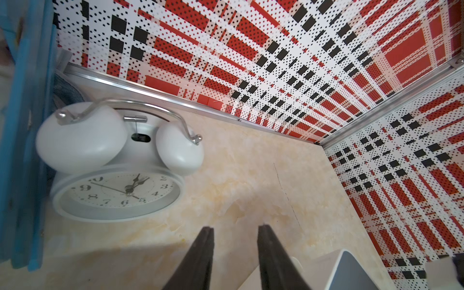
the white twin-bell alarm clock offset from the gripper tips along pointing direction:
1.7 inches.
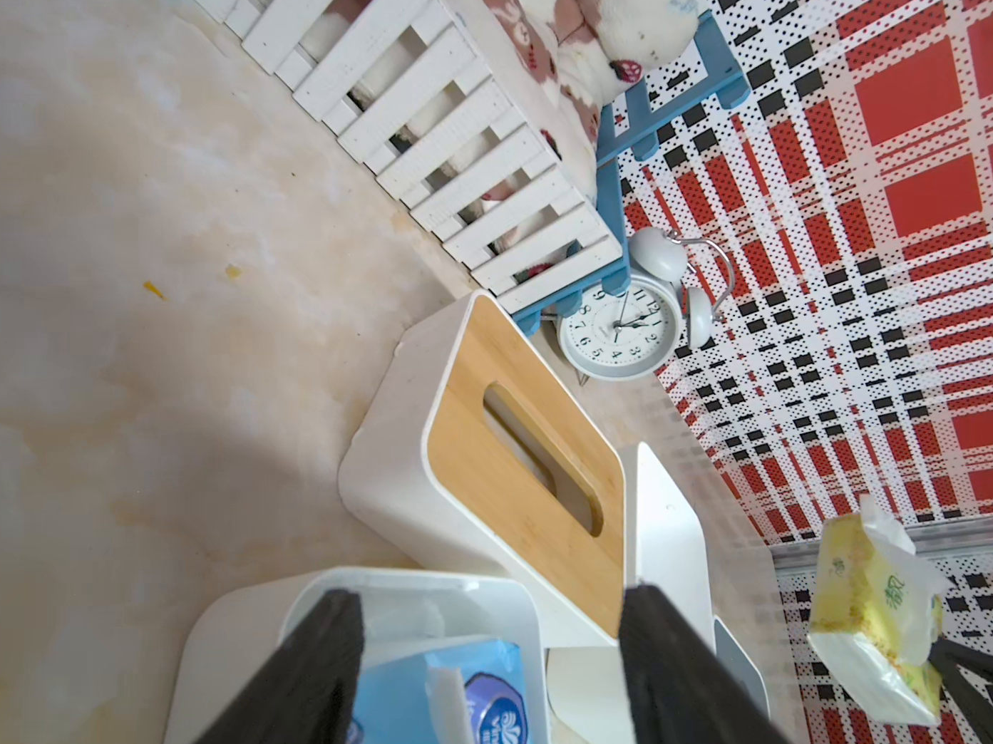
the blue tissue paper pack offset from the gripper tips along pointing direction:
0.7 inches.
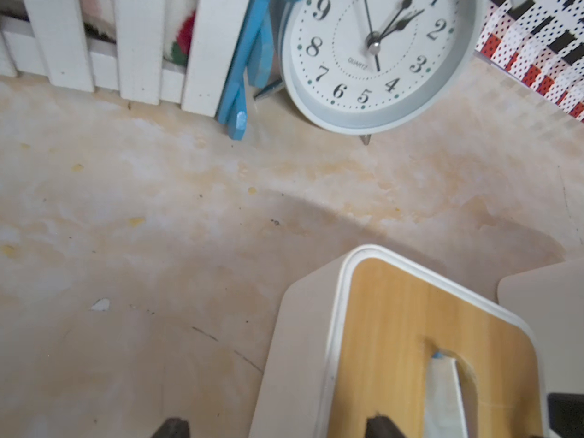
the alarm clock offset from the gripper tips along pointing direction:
5.2 inches.
